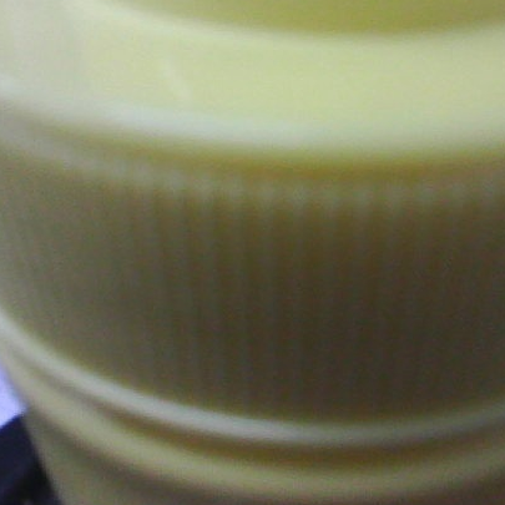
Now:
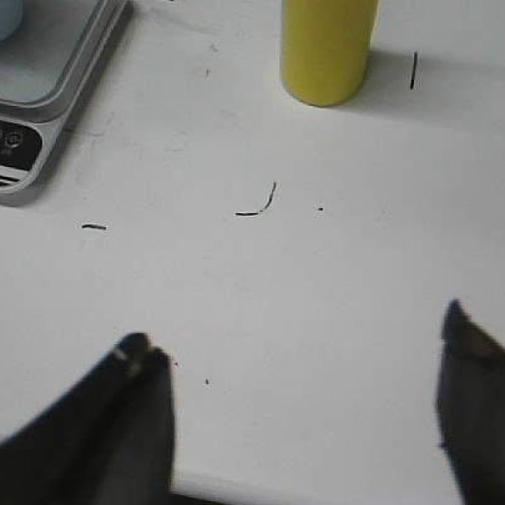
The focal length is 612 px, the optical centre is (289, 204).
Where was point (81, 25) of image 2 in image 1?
out of view
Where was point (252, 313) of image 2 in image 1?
out of view
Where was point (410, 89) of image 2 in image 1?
out of view
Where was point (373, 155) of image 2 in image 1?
out of view
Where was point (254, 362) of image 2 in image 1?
out of view
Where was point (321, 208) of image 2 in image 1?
out of view
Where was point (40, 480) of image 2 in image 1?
on the gripper
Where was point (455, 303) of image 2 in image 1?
out of view
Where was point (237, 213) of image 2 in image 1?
out of view
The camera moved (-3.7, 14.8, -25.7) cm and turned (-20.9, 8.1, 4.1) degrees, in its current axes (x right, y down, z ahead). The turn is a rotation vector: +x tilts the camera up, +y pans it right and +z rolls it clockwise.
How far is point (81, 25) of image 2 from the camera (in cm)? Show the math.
In image 1: out of view, so can't triangulate
Depth ≈ 44.0 cm
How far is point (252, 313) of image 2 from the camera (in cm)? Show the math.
In image 1: out of view, so can't triangulate
Depth ≈ 37.7 cm
